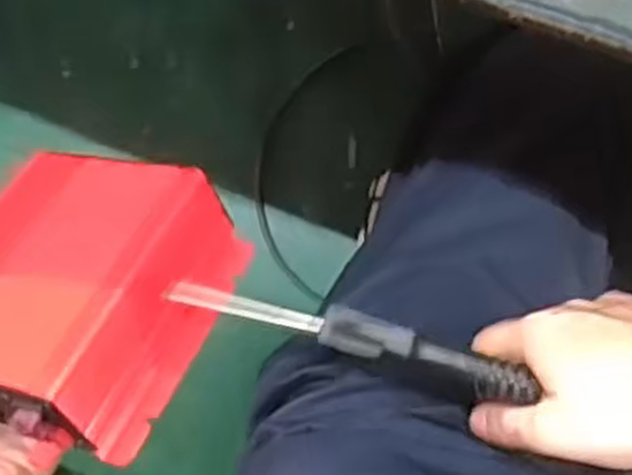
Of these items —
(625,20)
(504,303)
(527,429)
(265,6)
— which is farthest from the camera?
(265,6)

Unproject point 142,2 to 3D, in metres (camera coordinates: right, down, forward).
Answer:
(-0.209, -0.281, 1.083)

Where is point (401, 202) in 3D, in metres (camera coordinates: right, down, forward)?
(0.054, -0.022, 0.573)

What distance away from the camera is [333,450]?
0.456 m

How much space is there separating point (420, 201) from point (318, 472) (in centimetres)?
19.0

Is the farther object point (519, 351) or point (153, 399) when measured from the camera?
point (153, 399)

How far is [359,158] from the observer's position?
3.447 ft

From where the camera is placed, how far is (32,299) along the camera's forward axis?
0.521 m

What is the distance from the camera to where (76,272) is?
0.528m

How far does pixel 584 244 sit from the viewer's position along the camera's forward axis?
549mm

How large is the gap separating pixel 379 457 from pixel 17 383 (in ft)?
0.638

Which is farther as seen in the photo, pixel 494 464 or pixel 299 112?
pixel 299 112

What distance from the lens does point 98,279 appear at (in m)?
0.522

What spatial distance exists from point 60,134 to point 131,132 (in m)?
0.091

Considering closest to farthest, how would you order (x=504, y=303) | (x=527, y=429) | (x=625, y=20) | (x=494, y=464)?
(x=625, y=20) → (x=527, y=429) → (x=494, y=464) → (x=504, y=303)

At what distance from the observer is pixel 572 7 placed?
1.040 feet

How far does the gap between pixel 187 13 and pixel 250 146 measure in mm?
176

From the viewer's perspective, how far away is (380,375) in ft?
1.602

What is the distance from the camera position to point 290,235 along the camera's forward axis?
3.485 feet

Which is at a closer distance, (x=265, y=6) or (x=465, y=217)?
(x=465, y=217)

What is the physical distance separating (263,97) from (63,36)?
261 mm

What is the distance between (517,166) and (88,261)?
0.270 meters

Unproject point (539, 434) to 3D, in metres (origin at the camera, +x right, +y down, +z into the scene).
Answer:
(0.094, 0.083, 0.379)
